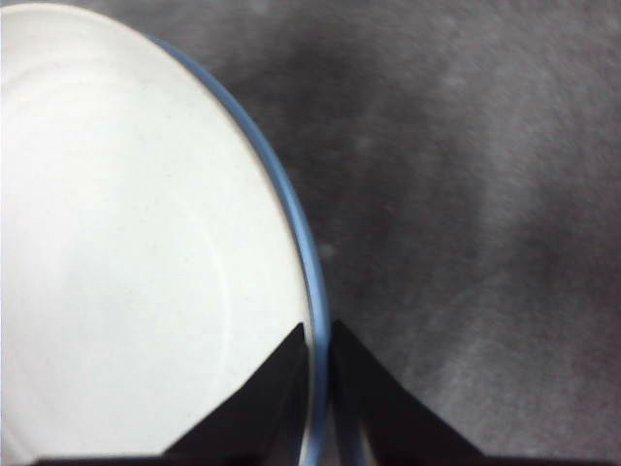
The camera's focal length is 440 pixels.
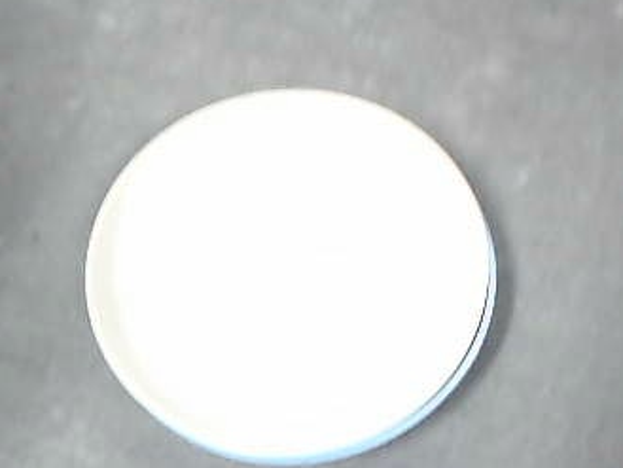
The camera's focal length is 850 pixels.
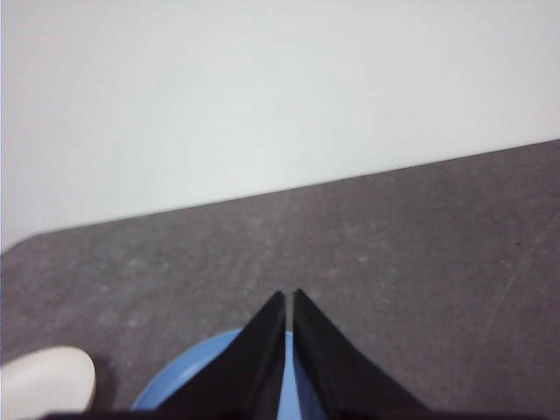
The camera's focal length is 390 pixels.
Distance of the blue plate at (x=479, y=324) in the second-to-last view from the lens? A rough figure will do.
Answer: The z-distance from the camera to the blue plate at (x=479, y=324) in the second-to-last view is 41 centimetres.
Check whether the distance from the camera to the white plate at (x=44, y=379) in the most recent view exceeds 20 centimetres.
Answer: yep
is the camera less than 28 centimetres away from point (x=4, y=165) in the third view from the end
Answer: yep
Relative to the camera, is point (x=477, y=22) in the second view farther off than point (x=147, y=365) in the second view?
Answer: yep
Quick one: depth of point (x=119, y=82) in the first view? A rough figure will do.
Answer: The scene depth at point (x=119, y=82) in the first view is 15 centimetres.
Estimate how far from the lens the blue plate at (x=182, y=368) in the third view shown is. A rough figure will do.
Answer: Looking through the camera, the blue plate at (x=182, y=368) in the third view shown is about 42 centimetres away.
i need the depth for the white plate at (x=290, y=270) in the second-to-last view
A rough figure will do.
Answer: The image puts the white plate at (x=290, y=270) in the second-to-last view at a depth of 46 centimetres.
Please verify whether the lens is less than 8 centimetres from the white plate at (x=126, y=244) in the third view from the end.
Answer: nope
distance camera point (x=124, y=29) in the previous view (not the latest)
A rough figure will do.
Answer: The depth of point (x=124, y=29) in the previous view (not the latest) is 57 centimetres.
